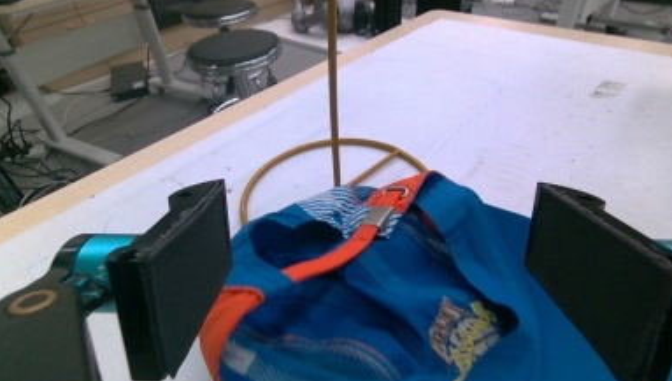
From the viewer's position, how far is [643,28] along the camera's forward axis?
213.2 centimetres

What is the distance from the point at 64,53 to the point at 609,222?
1.931 m

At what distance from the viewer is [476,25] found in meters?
0.627

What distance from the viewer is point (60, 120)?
6.046ft

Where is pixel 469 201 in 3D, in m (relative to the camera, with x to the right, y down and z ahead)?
(0.082, 0.006, 0.234)

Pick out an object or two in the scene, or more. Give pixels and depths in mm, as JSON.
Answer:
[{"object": "cap", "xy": [407, 323], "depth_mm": 202}, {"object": "stand", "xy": [332, 86], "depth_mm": 247}]

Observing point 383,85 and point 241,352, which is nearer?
point 241,352

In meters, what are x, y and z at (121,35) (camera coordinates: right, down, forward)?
(-0.967, -0.699, 1.695)

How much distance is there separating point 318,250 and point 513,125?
25.1 cm

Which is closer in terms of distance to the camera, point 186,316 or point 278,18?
point 186,316

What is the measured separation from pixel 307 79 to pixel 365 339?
40.2 cm

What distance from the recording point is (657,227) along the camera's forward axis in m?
0.264

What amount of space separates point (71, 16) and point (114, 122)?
0.771 m

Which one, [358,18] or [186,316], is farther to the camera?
[358,18]

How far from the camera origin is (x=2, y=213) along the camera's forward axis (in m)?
1.319

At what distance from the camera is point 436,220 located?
0.236m

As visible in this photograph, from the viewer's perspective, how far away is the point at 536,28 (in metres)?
0.642

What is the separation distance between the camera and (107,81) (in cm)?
217.6
